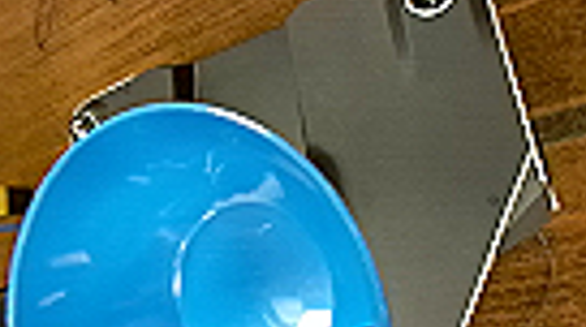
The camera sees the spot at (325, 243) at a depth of 0.162 meters.
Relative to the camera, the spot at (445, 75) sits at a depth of 0.404 meters.
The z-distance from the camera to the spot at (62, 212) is 0.171 meters.
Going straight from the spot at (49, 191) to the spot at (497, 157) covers 0.359 meters.
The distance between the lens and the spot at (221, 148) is 0.170 meters.
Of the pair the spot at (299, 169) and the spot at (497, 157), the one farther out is the spot at (497, 157).
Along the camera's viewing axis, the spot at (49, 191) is 0.166 meters out.
